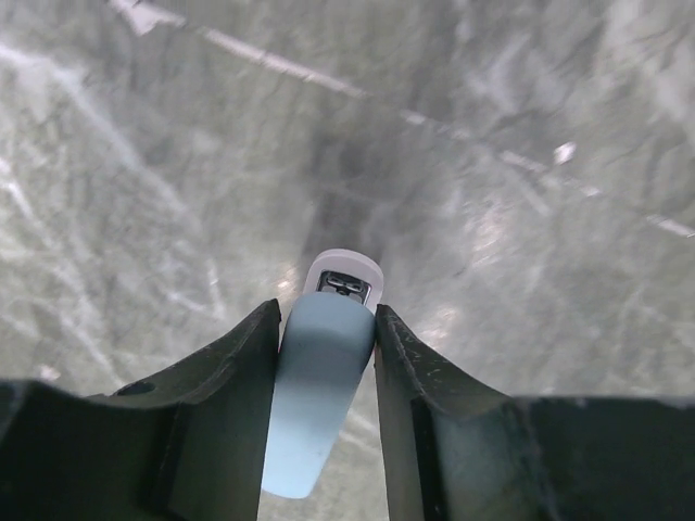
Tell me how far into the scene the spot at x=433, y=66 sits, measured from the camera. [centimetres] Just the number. 14.8
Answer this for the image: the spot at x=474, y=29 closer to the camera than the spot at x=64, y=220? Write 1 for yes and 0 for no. 1
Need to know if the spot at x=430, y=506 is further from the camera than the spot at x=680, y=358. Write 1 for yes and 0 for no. 0
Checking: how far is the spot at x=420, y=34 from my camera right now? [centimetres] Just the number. 14.5
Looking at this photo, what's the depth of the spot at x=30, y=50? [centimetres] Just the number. 16.0
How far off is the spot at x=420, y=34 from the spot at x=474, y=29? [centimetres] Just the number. 1.8
